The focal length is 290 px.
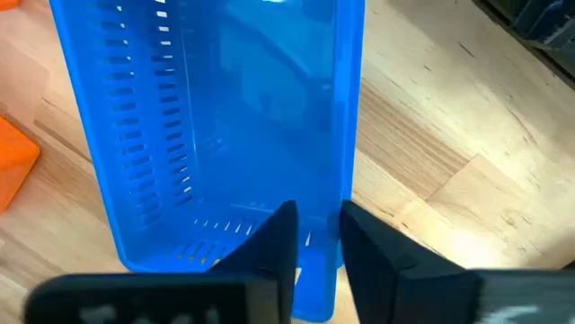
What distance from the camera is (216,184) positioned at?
198 mm

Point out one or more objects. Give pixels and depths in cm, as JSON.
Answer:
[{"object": "blue basket", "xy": [334, 211], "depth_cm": 10.4}]

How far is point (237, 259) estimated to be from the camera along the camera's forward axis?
6.2cm

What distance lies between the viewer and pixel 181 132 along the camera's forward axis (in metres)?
0.176

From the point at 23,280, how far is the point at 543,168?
43.8 cm

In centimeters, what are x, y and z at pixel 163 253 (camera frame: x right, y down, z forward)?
(-6.9, 4.8, 15.5)

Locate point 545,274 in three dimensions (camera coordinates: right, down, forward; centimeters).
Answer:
(3.1, 1.4, 3.5)

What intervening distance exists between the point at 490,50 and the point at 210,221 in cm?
18.7

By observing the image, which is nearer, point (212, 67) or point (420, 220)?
point (212, 67)

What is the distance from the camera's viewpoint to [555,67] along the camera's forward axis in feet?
0.494

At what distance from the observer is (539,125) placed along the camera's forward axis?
16.5cm

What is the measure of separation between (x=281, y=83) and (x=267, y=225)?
10.8cm

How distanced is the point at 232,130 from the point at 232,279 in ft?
0.510

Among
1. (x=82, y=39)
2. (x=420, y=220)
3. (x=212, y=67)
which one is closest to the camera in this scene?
(x=82, y=39)

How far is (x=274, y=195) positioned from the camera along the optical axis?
0.194 m

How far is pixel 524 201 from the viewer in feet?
0.597

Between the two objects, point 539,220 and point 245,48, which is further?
point 539,220

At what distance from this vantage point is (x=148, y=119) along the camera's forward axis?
0.151m
